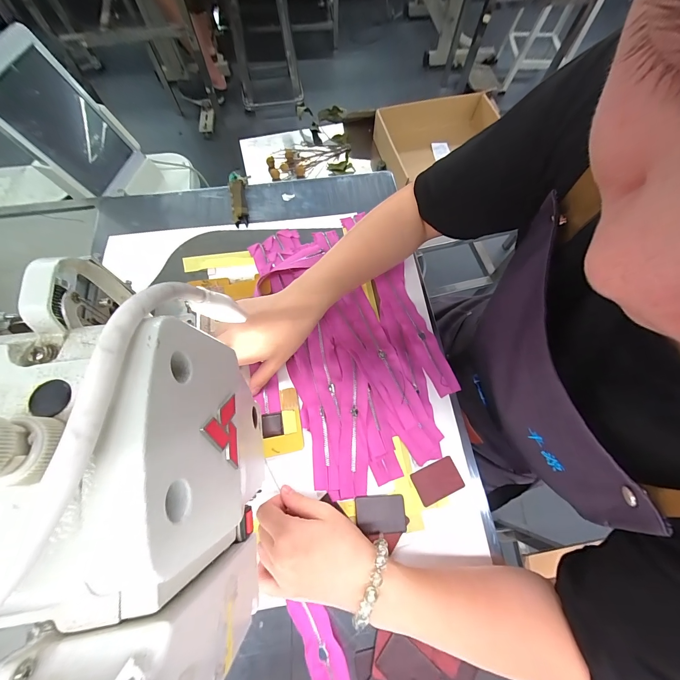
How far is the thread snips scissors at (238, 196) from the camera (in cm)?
46.3
